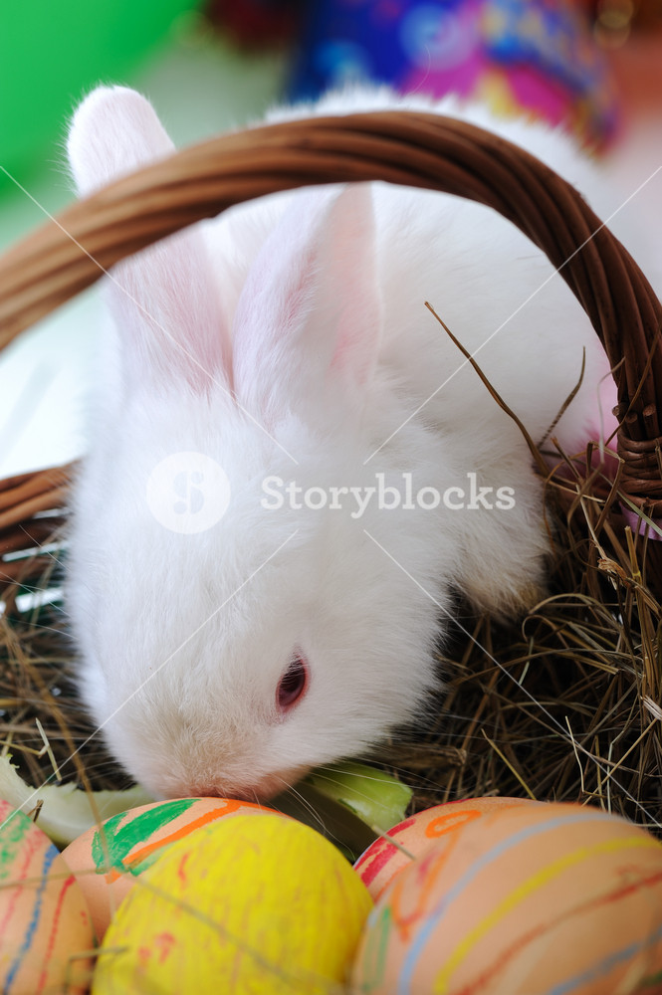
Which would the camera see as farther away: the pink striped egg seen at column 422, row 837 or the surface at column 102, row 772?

surface at column 102, row 772

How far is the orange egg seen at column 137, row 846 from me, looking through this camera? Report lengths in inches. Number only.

11.6

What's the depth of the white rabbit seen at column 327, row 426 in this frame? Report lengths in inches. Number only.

13.3

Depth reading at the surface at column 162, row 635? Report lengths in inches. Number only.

12.3

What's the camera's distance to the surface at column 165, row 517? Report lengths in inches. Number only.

12.6

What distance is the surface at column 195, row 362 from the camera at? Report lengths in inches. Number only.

13.5

